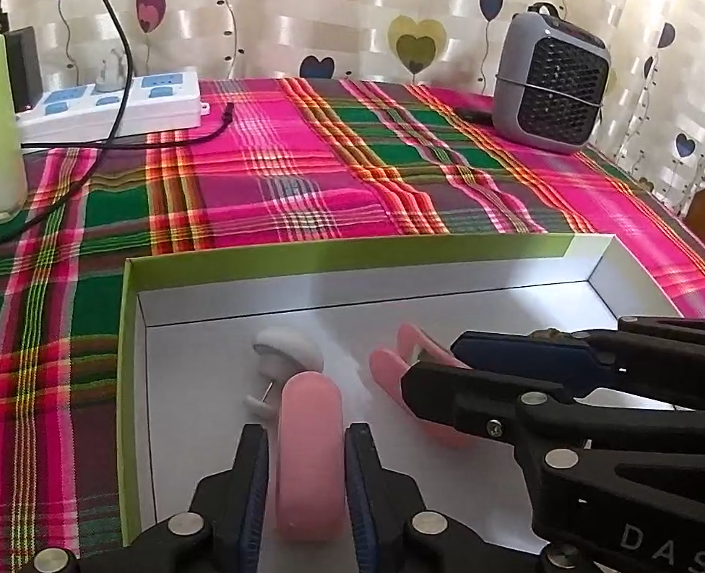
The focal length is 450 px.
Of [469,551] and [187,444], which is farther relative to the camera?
[187,444]

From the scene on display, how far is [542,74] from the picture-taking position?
34.3cm

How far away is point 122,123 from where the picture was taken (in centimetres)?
27.5

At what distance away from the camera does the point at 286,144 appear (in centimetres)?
30.2

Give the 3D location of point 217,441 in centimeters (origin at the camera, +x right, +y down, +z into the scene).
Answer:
(-4.3, 4.9, 13.2)

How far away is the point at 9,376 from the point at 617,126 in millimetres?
842

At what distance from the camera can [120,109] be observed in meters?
0.256

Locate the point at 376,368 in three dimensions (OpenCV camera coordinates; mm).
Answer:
(9, 29, 159)

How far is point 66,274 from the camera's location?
17.4 centimetres

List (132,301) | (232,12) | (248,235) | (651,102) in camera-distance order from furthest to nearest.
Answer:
(651,102) → (232,12) → (248,235) → (132,301)

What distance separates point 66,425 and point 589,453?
0.154m

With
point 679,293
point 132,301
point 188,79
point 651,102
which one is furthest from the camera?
point 651,102

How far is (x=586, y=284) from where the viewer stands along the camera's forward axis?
0.775 ft

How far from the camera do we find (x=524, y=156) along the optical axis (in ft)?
1.233

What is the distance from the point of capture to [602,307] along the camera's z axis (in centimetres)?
22.4

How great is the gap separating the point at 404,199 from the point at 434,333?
101 mm

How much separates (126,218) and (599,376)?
0.224 metres

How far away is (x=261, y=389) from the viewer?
149mm

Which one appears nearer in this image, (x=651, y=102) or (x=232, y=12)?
(x=232, y=12)

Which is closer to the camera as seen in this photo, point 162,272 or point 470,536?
point 470,536

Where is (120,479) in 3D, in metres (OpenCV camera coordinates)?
(-0.054, 0.045, 0.086)

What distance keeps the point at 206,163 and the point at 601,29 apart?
57.1 centimetres

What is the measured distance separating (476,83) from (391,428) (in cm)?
51.4
